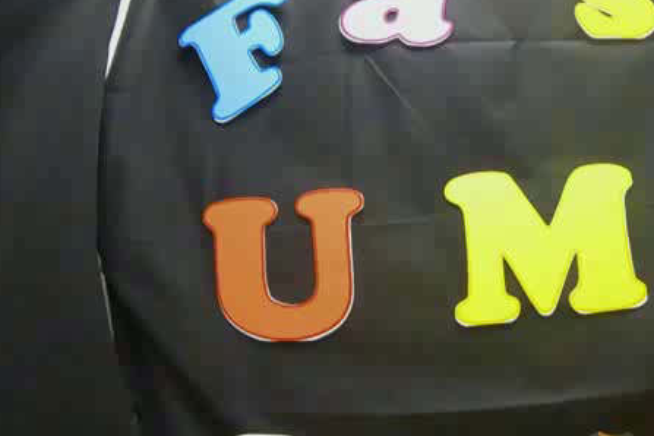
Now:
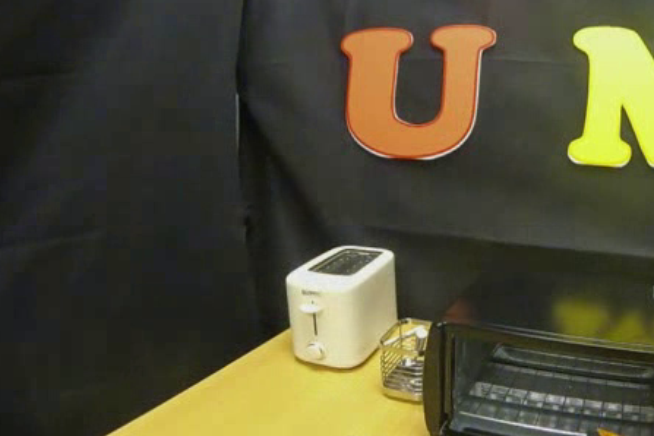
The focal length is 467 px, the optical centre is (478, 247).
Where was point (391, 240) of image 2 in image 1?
[290, 424]
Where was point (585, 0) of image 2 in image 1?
[452, 144]
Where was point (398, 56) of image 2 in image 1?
[264, 229]
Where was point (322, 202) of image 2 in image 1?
[210, 387]
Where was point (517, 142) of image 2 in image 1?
[401, 311]
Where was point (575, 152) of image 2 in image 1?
[463, 315]
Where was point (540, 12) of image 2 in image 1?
[406, 164]
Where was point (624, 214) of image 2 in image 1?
[522, 366]
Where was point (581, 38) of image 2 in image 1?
[452, 190]
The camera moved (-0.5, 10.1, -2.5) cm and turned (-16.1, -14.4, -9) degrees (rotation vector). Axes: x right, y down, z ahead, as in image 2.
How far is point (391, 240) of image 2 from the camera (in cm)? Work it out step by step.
Match in image 1: (290, 424)
Lens distortion: too large to triangulate
Estimated depth ≈ 88.9 cm
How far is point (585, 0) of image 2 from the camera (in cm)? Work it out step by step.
Match in image 1: (452, 144)
Lens distortion: too large to triangulate
Estimated depth ≈ 72.2 cm
